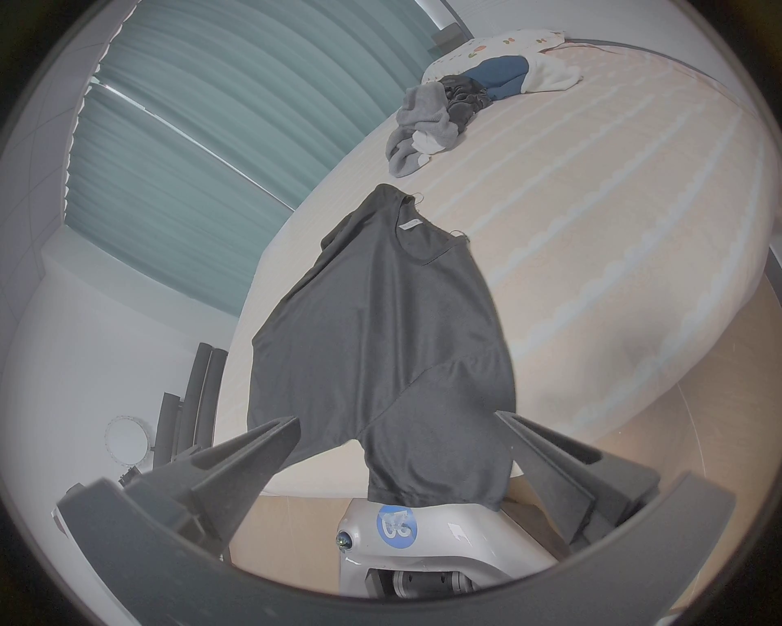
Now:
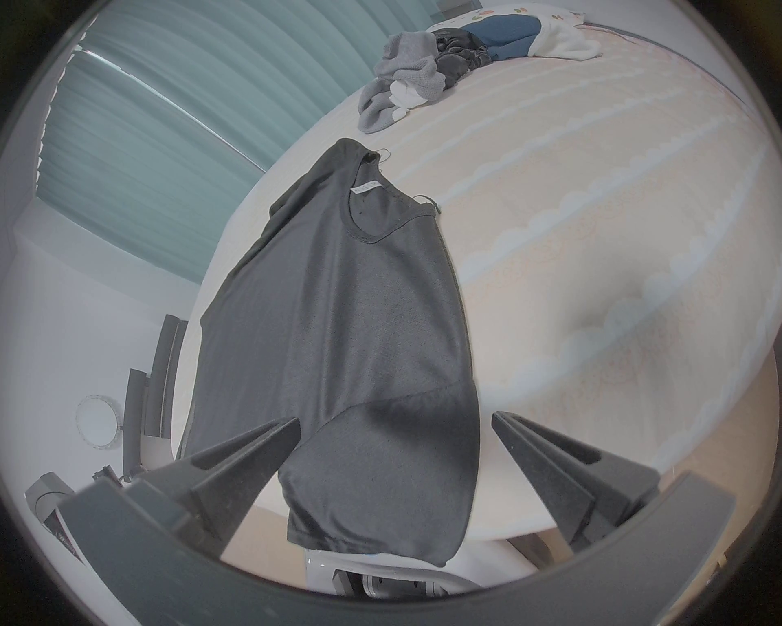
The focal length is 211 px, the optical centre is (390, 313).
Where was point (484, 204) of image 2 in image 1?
[498, 233]
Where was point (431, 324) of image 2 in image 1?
[474, 311]
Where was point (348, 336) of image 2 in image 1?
[415, 328]
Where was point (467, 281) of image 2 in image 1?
[493, 283]
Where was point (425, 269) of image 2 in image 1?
[464, 279]
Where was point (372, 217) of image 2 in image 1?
[419, 246]
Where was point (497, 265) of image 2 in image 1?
[511, 271]
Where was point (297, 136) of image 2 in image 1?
[320, 175]
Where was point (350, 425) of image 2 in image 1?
[424, 386]
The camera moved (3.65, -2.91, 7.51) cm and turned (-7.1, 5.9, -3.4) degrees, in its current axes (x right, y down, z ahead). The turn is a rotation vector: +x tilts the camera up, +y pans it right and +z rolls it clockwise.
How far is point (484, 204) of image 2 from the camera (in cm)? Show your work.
In image 1: (498, 233)
Lens distortion: too large to triangulate
Depth by eye: about 14.2 cm
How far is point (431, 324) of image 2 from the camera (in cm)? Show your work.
In image 1: (474, 311)
Lens distortion: small
Corrected for the turn = (474, 311) rotated by (7.1, -5.9, 3.4) degrees = (451, 289)
Shift in y = 289 - 324 = -35 px
Pixels from centre = 289 - 313 = -24 px
Depth = (focal length * move down - pixels from centre * move ahead) / shift = (211 * (-2.91) - (-24) * 7.51) / (-35) = (-614.01 - (-180.24)) / (-35) = -433.77 / (-35) = 12.4 cm
